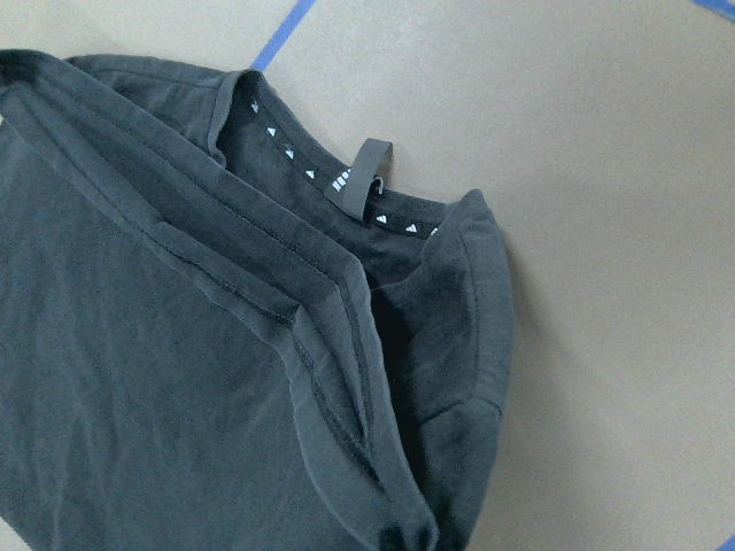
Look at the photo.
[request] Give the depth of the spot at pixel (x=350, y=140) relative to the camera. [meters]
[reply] 0.339 meters
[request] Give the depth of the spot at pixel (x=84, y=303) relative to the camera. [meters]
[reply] 0.394 meters
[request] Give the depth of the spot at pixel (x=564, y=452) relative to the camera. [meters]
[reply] 0.302 meters
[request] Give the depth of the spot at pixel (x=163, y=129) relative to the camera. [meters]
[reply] 0.370 meters
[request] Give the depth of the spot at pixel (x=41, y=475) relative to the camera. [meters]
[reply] 0.409 meters
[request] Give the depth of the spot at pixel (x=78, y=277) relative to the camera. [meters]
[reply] 0.396 meters
